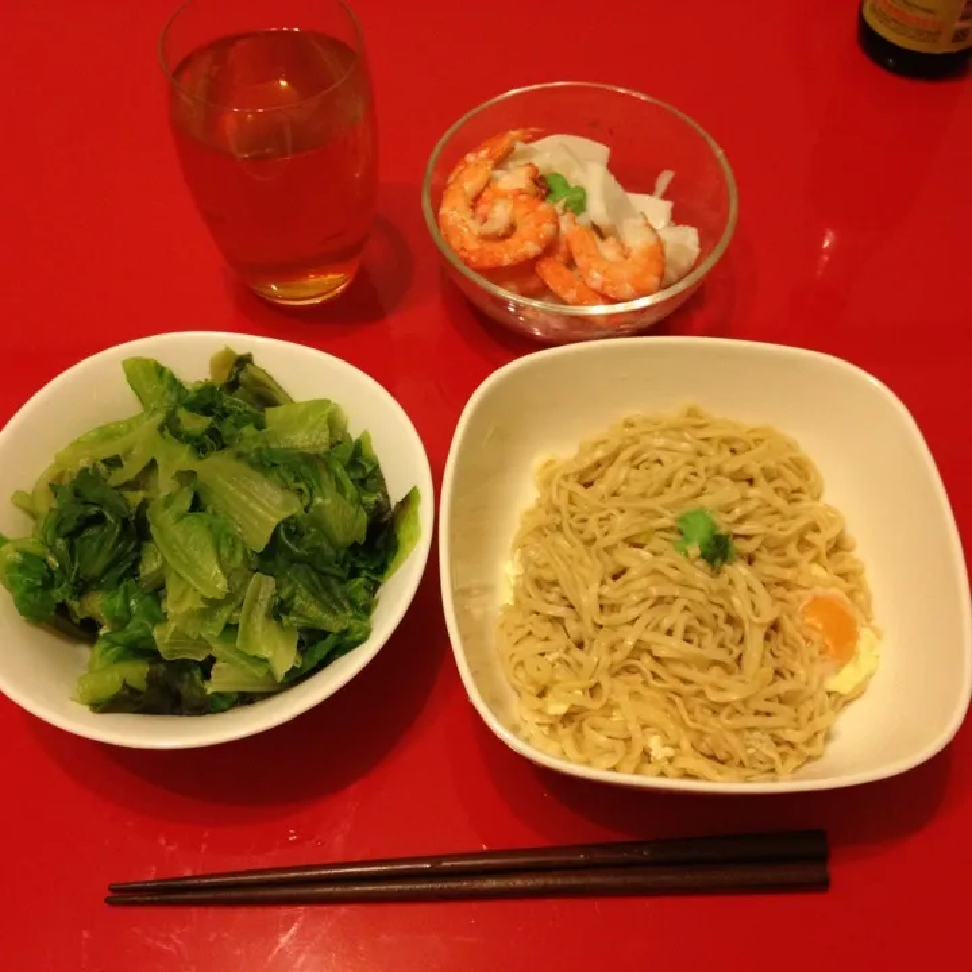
Prompt: Which lies at a shorter distance from the camera: the glass bowl located at column 633, row 168 or the noodle?
Response: the noodle

Prompt: Measure how much further back the shrimp located at column 520, row 216 is relative to the wooden chopstick pair located at column 521, row 874. A rough figure will do.
Response: 9 cm

Prompt: Where along the depth axis is the shrimp and squid in bowl located at column 577, row 209, counting from the camera? A rough figure will do.
Response: 54 cm

Prompt: Depth-wise, the chopstick located at column 505, row 887 or point column 849, row 135: which comes first?
Response: the chopstick located at column 505, row 887

Prompt: Estimate how far from the lens point column 188, row 575 is. A rough figure will do.
Response: 44 cm

Prompt: Determine whether point column 947, row 543 is positioned at a distance of less than 24 cm from the camera. Yes or no?
Response: no

